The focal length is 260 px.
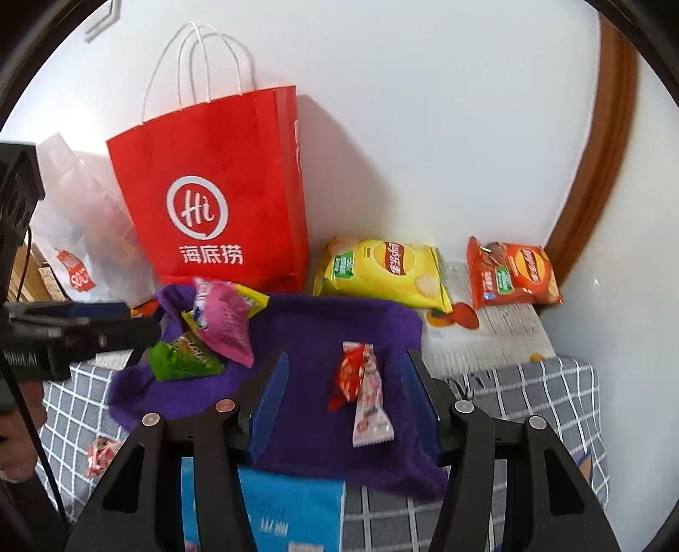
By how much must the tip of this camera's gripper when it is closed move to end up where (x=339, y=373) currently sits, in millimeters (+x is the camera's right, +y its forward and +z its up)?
(-6, 104, -41)

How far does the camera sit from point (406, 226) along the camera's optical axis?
1.290 feet

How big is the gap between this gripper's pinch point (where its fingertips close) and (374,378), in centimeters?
13.8

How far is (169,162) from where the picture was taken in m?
0.207

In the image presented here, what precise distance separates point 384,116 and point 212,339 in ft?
1.112

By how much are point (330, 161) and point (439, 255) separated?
0.791 ft

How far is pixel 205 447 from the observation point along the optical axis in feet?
0.171

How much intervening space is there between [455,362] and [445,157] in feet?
0.894

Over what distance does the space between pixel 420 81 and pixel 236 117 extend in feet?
0.724

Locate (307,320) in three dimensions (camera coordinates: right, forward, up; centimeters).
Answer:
(-4.7, 32.6, -3.9)

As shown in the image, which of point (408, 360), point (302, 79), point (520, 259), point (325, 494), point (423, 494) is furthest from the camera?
point (520, 259)

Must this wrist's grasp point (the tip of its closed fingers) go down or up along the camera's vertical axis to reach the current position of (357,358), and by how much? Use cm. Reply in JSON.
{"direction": "down", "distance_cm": 2.8}

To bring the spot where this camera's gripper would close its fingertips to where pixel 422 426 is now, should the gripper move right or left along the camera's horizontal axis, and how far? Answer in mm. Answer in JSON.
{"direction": "right", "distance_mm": 26}

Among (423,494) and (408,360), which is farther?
(423,494)

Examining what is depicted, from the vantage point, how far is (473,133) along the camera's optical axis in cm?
27.8

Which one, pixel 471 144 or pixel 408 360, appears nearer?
pixel 408 360

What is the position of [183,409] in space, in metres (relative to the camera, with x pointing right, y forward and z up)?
(-0.183, 0.233, -0.137)

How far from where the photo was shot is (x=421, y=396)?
0.084m

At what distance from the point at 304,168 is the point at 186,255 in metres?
0.197

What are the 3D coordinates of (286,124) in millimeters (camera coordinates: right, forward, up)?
(-57, 218, 163)

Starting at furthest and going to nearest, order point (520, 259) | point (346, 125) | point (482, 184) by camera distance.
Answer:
point (520, 259)
point (482, 184)
point (346, 125)

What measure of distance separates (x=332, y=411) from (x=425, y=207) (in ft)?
1.006

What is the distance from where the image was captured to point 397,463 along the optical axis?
0.182 metres

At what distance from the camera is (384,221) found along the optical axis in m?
0.388

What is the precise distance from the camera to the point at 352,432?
0.708ft

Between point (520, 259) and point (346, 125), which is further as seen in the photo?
point (520, 259)

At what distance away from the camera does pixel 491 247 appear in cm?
37.7
